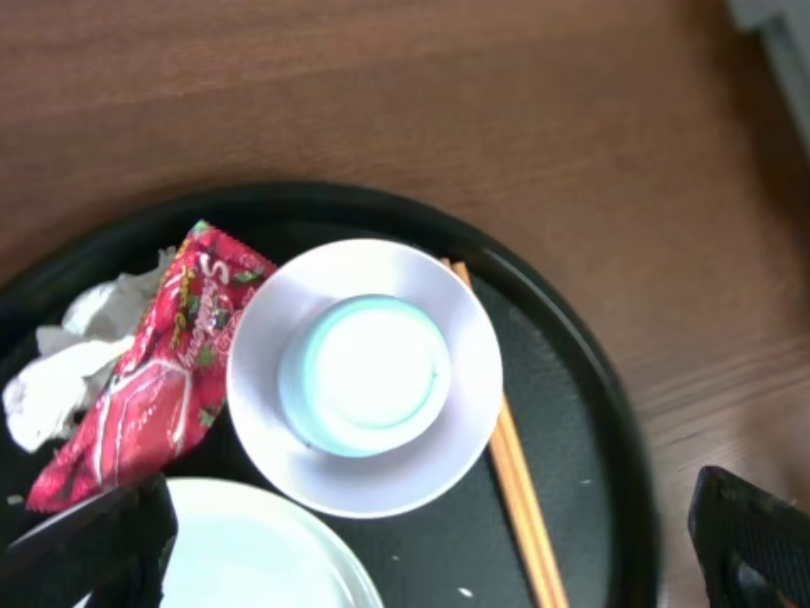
Input: Does a push to the left in the image carry the light-blue cup located at (365, 363) away from or toward the red wrapper located at (152, 414)?
Output: toward
Input: If this photo were flipped vertically, which side of the red wrapper located at (152, 414) would the light-blue cup located at (365, 363) appear on, left or right?
Output: right
